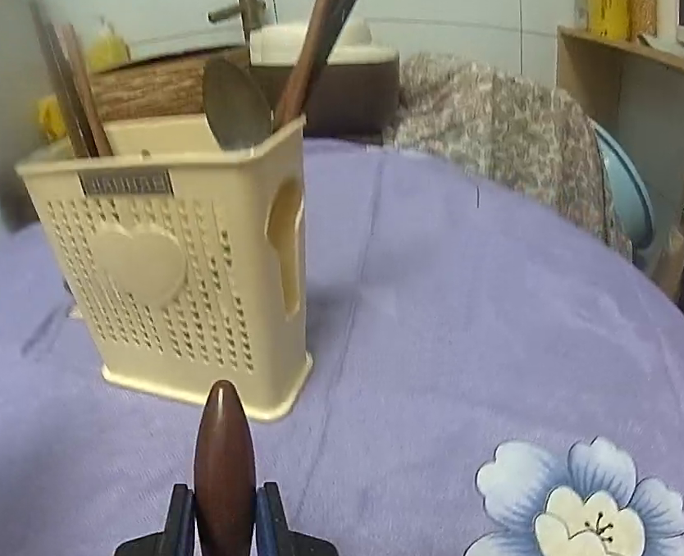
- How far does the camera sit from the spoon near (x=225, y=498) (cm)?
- Roughly 10.5 centimeters from the viewpoint.
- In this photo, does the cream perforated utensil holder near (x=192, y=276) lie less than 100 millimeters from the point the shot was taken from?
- no
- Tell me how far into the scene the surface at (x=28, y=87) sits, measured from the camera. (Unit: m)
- Looks like 0.997 meters.
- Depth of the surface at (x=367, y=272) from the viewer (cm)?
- 40.5 centimeters, roughly.
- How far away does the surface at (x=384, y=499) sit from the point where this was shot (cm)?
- About 23.0 centimeters.
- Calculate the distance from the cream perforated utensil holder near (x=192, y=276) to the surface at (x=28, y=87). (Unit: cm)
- Roughly 112.2 centimeters.
